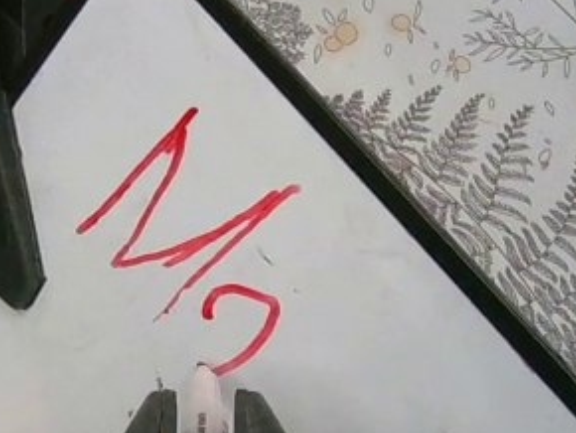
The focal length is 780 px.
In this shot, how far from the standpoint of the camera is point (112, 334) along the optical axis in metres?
0.206

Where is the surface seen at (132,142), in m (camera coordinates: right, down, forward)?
(-0.041, -0.019, 0.203)

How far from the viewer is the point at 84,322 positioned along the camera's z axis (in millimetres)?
210

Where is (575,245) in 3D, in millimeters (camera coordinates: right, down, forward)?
(109, 12, 310)

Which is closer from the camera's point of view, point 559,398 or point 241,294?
point 559,398

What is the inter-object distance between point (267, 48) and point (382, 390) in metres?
0.084

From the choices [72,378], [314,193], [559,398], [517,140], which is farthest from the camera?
[517,140]

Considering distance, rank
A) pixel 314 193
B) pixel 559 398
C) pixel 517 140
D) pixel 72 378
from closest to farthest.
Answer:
pixel 559 398 → pixel 314 193 → pixel 72 378 → pixel 517 140

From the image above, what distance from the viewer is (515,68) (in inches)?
13.57

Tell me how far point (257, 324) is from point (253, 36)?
0.225 ft

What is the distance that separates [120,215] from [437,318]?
8.7 cm

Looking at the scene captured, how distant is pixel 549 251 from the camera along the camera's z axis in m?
0.310

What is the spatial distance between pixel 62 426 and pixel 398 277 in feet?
0.349

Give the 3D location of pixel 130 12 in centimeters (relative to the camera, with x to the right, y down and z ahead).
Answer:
(-4.0, -5.1, 20.2)

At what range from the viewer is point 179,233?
7.80 inches

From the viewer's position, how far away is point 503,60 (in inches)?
13.64

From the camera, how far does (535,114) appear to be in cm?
33.5

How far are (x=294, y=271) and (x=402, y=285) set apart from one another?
26mm

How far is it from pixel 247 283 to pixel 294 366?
24 millimetres

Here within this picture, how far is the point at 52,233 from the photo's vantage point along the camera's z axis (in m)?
0.214

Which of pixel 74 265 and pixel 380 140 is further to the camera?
pixel 380 140

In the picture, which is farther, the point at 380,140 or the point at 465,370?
the point at 380,140

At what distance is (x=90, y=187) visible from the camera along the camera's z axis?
8.21 inches
